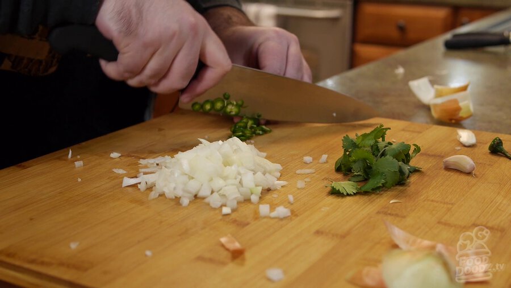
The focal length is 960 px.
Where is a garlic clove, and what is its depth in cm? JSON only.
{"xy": [459, 163], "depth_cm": 85.1}
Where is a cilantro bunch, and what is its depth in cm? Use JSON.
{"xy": [373, 163], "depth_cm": 82.4}
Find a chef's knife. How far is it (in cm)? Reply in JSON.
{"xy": [242, 86], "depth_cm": 98.6}
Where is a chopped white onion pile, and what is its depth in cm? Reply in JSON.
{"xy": [211, 175], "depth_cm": 80.5}
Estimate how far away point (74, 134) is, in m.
1.08
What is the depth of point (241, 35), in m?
1.06
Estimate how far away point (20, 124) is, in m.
1.03
